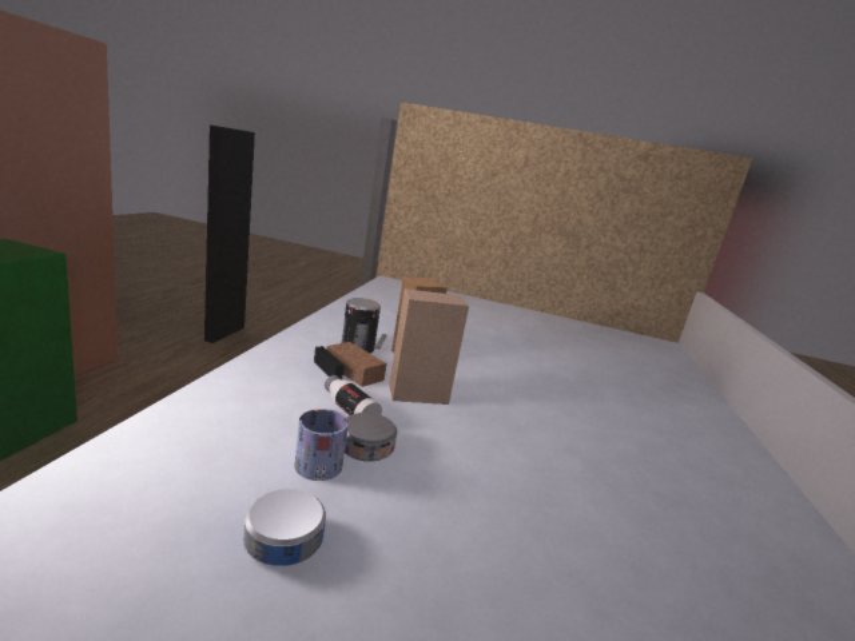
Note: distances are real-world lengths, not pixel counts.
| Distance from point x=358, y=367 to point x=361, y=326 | 5.3 in |
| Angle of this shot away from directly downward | 72 degrees |
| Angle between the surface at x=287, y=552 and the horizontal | 89 degrees |
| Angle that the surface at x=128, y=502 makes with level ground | 0 degrees |
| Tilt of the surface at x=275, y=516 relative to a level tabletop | 0 degrees |
